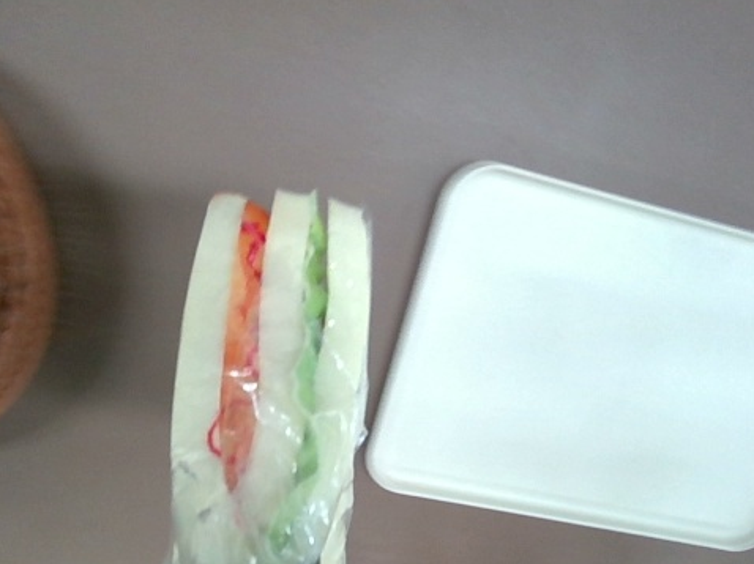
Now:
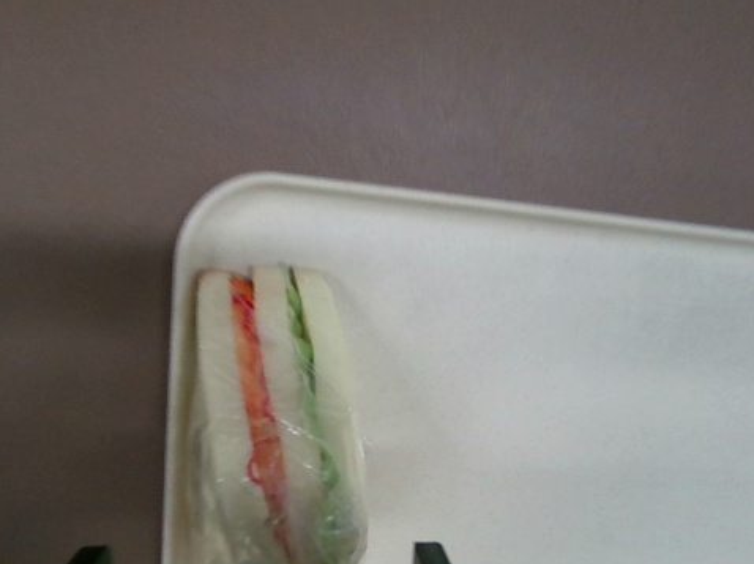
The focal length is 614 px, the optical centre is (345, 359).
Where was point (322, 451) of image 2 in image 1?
moved
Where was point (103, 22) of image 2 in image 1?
[433, 72]
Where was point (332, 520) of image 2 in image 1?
moved
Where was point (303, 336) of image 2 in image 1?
moved
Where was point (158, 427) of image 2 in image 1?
[408, 293]
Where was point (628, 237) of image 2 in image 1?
[676, 224]
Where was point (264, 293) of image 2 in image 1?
moved
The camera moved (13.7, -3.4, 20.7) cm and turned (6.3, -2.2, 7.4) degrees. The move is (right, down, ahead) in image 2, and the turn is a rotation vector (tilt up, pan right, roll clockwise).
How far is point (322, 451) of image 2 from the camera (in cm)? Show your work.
Same point in image 1: it moved, so can't triangulate
Estimated depth ≈ 18.8 cm
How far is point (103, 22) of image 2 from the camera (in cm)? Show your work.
Same point in image 1: (433, 72)
Lens distortion: small
Corrected for the turn = (433, 72) rotated by (-6.3, 2.2, -7.4) degrees = (421, 139)
Disparity in x = 421 - 103 = 318 px
Pixels from centre = 421 - 345 = 76 px
Depth = (focal length × move right - pixels from centre × move ahead) / disparity = (614 × 13.7 - 76 × 20.7) / 318 = (8411.8 - 1573.2) / 318 = 6838.6 / 318 = 21.5 cm
